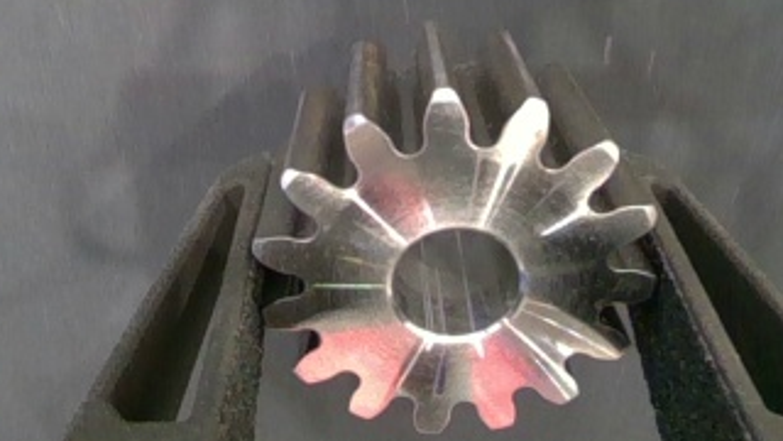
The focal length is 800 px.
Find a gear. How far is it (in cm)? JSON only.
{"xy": [456, 258], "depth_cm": 10.1}
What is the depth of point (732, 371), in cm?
7.9
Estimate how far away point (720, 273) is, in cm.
9.4
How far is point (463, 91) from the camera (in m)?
0.104
